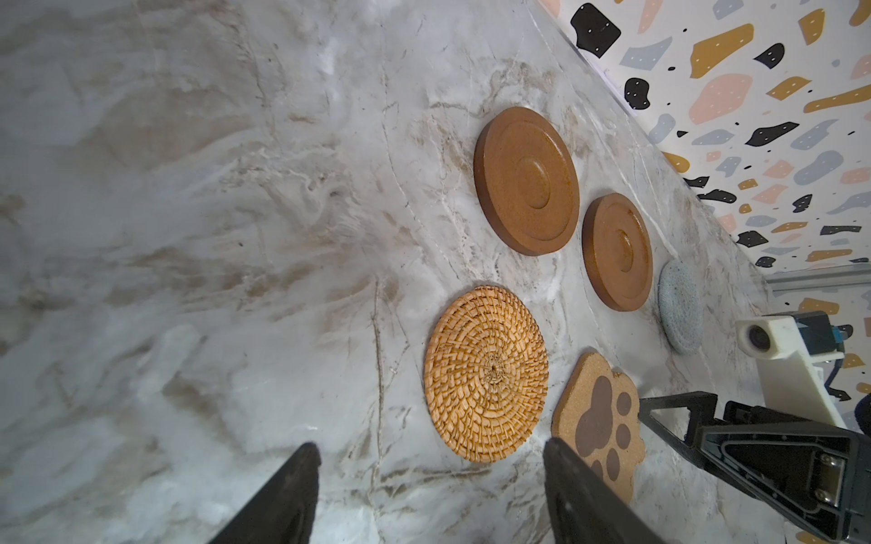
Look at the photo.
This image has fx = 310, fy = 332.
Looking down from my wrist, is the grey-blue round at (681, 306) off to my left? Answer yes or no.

No

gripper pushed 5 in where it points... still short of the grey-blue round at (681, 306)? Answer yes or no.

Yes

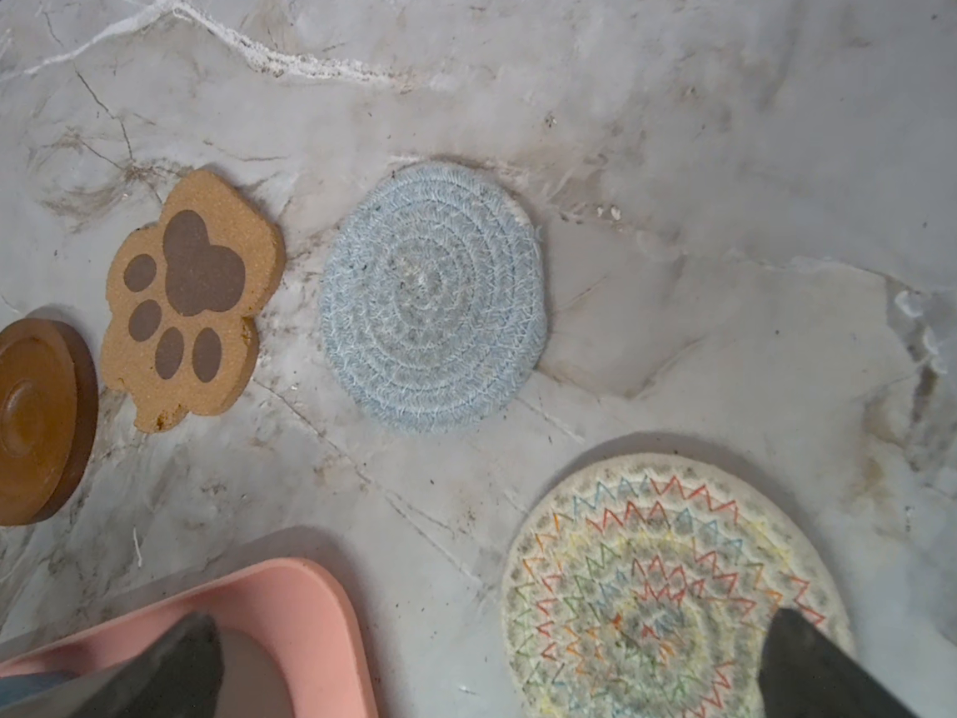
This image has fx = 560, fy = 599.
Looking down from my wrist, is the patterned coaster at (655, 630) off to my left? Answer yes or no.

No

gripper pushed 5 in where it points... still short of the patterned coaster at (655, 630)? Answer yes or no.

No

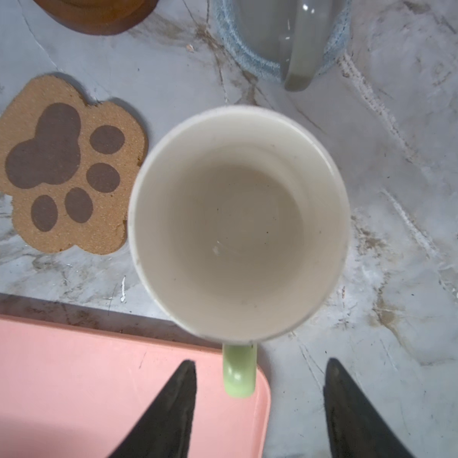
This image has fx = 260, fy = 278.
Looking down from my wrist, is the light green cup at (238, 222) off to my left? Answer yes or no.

Yes

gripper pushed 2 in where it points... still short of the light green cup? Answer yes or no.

Yes

